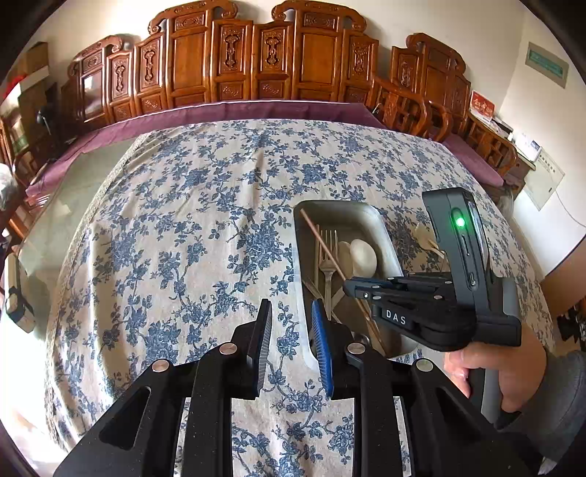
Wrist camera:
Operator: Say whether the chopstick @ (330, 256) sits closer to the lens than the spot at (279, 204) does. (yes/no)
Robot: yes
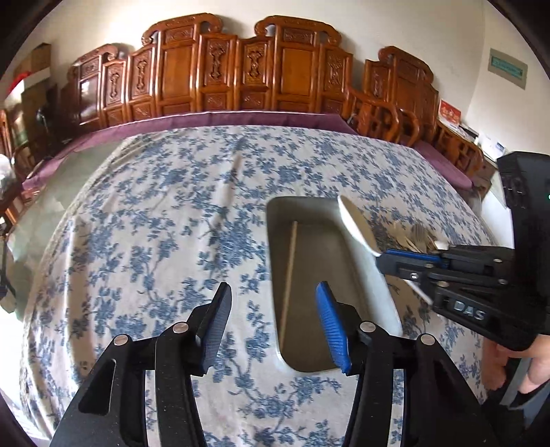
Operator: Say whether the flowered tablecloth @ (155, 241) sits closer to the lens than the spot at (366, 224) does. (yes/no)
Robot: no
